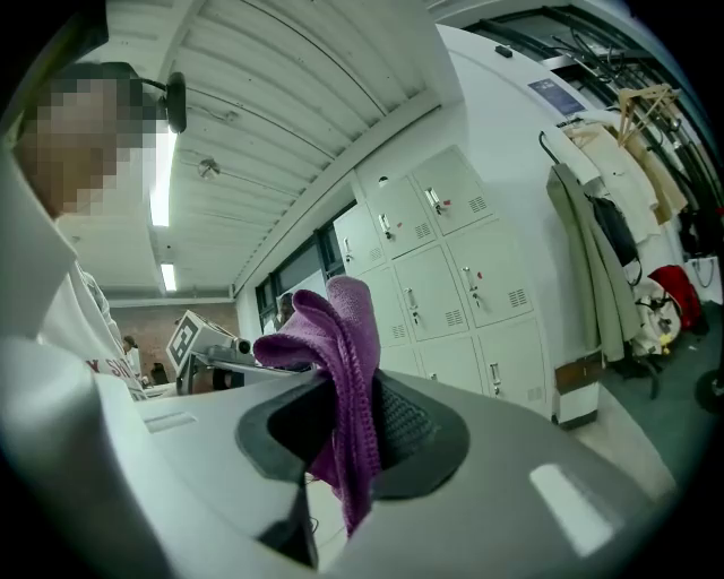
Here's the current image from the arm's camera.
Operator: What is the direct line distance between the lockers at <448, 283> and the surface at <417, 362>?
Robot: roughly 44cm
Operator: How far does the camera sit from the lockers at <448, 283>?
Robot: roughly 76cm
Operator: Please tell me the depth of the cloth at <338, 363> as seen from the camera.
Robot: roughly 9cm
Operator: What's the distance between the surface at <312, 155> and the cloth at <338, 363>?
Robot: roughly 217cm
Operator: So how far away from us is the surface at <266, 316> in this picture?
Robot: roughly 357cm
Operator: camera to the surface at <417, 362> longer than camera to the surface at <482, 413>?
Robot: yes
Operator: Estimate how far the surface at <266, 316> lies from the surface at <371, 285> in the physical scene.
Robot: roughly 344cm
